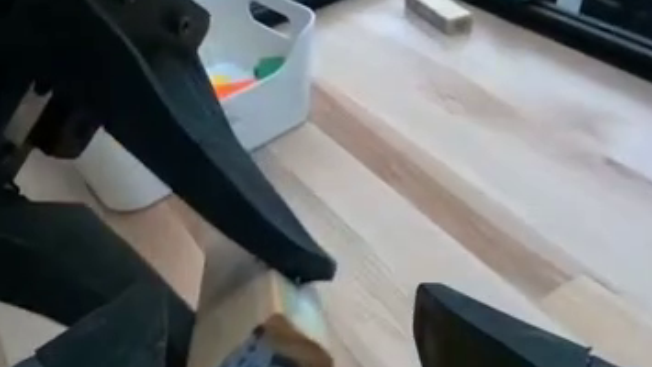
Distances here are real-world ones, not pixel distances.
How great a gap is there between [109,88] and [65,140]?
0.05m

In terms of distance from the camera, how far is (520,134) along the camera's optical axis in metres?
0.45

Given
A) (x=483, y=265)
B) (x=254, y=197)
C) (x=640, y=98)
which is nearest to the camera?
(x=254, y=197)

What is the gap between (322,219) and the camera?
15.39 inches

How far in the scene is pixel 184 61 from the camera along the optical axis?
14.1 cm

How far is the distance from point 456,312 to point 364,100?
40.9cm

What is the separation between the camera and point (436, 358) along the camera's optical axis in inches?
3.90

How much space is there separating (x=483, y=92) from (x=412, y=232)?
166mm

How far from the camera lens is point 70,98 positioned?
4.48 inches

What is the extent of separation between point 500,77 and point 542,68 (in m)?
0.04

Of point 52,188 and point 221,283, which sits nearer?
point 221,283

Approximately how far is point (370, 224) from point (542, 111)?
0.17m

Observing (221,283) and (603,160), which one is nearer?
(221,283)

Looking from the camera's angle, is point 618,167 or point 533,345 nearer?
point 533,345

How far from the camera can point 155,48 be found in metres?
0.13

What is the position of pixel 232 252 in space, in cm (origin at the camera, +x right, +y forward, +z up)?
(-2.1, 13.3, -1.6)

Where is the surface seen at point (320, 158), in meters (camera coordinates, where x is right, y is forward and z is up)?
(-0.006, 0.437, 0.018)

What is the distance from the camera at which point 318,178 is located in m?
0.42

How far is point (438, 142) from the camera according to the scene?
0.45 m

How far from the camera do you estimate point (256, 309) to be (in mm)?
104

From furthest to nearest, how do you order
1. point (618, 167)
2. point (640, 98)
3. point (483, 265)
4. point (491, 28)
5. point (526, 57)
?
point (491, 28)
point (526, 57)
point (640, 98)
point (618, 167)
point (483, 265)

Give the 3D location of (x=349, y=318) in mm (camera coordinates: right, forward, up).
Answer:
(12, 331, -74)

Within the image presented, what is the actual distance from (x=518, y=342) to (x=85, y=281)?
85mm
